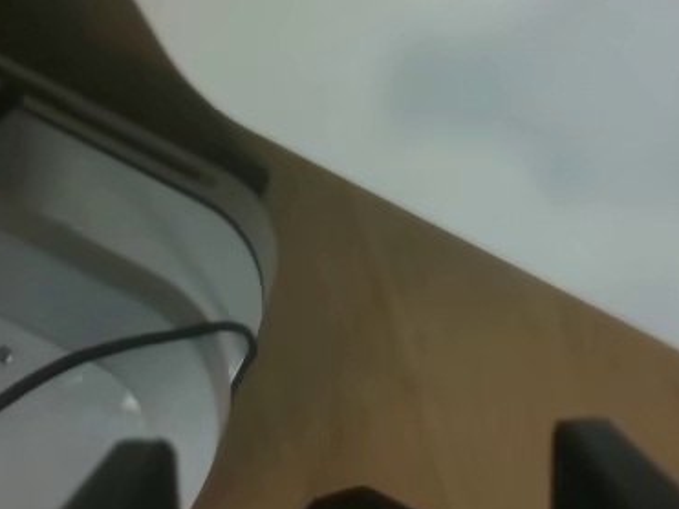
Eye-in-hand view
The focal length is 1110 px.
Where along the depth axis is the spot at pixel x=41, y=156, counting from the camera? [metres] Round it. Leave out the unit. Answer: 0.75
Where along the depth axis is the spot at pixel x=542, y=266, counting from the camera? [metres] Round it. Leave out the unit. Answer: 0.29
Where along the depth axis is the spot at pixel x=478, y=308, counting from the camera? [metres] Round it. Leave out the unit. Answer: 1.03
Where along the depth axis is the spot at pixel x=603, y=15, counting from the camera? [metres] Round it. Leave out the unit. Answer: 0.27
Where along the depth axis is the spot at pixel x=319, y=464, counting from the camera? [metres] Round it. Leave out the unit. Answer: 1.08
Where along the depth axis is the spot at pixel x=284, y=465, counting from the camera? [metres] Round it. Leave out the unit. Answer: 1.08
